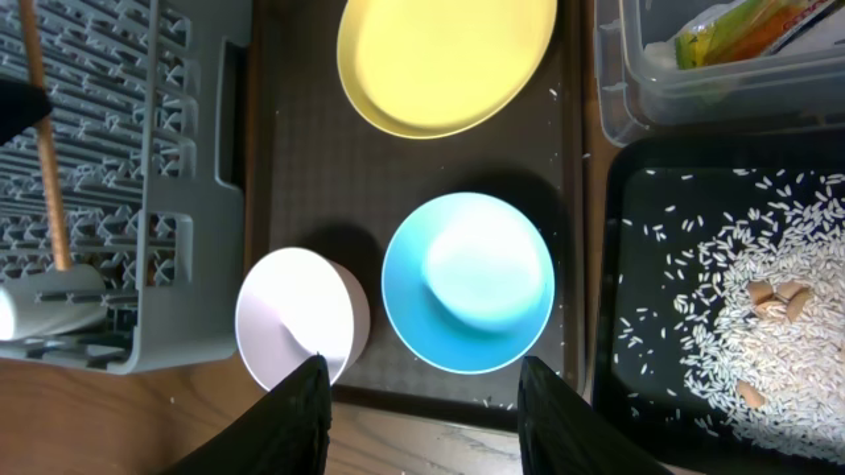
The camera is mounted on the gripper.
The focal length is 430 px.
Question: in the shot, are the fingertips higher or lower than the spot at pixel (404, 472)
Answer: higher

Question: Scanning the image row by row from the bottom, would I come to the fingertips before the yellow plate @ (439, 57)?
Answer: yes

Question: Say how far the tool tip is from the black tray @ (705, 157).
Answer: 268 millimetres

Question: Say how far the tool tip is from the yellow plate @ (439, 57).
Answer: 317 millimetres

